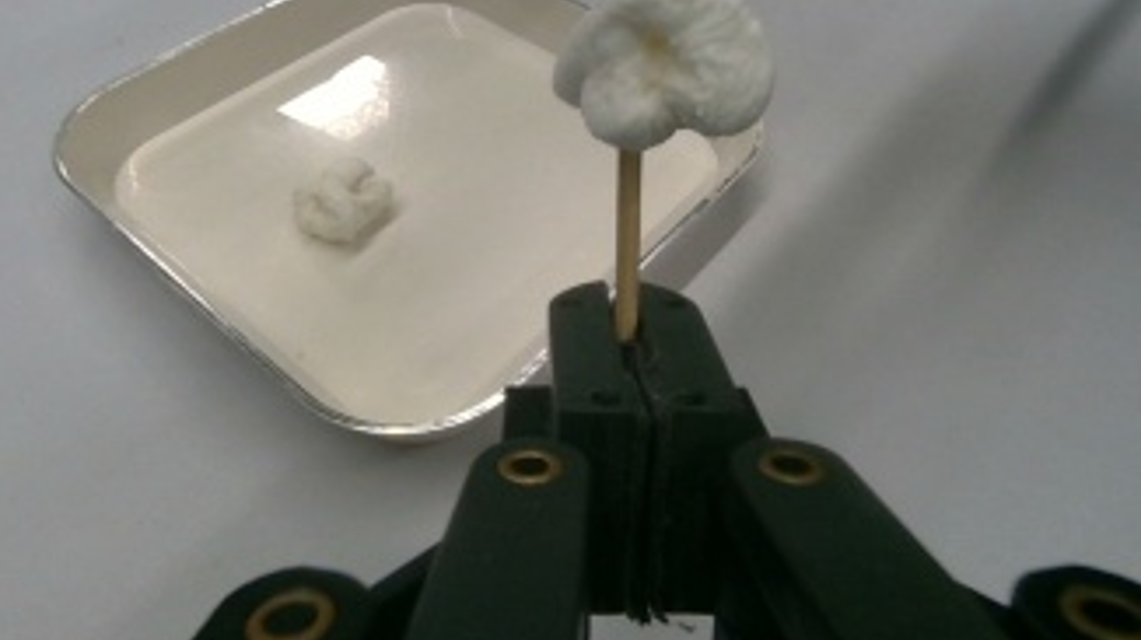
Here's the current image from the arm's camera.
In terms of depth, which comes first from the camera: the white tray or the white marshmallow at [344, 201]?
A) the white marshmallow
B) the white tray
A)
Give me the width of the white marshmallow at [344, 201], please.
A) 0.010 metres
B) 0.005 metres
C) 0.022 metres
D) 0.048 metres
C)
